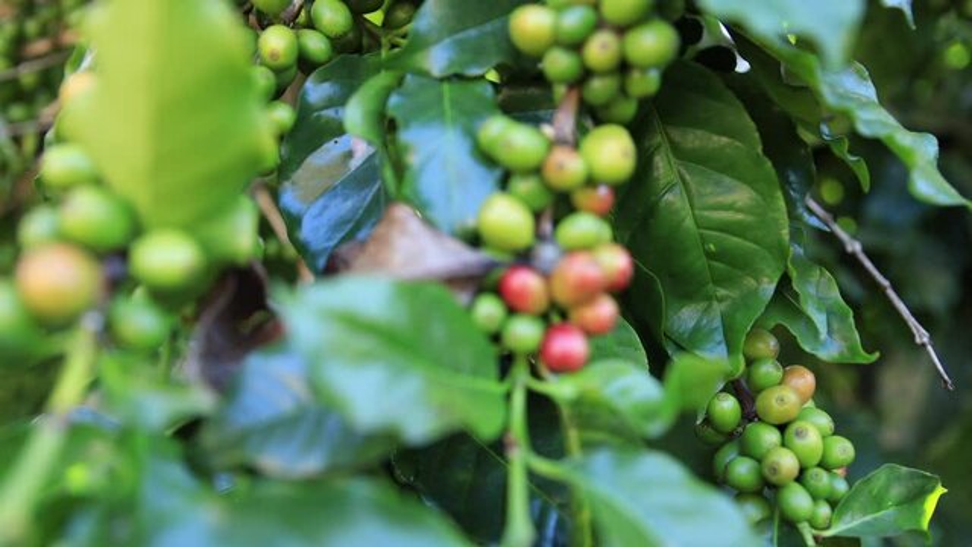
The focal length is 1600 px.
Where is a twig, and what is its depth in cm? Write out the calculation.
Location: (884, 286)
Opposite edges: (808, 196), (954, 388)
Size in pixels = sqrt((954 - 808)^2 + (388 - 196)^2) = 241 px
True size: about 7.2 cm
Depth = focal length * true size / size in pixels = 1600 * 7.2 / 241 = 47.8 cm
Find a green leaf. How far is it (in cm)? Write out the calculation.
Location: (703, 213)
Opposite edges: (685, 64), (737, 368)
Size in pixels = sqrt((737 - 685)^2 + (368 - 64)^2) = 308 px
True size: about 8.4 cm
Depth = focal length * true size / size in pixels = 1600 * 8.4 / 308 = 43.6 cm
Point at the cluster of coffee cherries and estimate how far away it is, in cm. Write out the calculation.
Location: (564, 262)
Opposite edges: (549, 368), (558, 143)
Size in pixels = sqrt((558 - 549)^2 + (368 - 143)^2) = 225 px
True size: about 5.0 cm
Depth = focal length * true size / size in pixels = 1600 * 5.0 / 225 = 35.6 cm
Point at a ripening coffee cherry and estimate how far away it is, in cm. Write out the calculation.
Location: (58, 283)
Opposite edges: (15, 280), (100, 284)
Size in pixels = sqrt((100 - 15)^2 + (284 - 280)^2) = 85 px
True size: about 1.7 cm
Depth = focal length * true size / size in pixels = 1600 * 1.7 / 85 = 32.0 cm
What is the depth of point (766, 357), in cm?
45.0
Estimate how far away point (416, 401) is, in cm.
31.5
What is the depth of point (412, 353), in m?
0.326
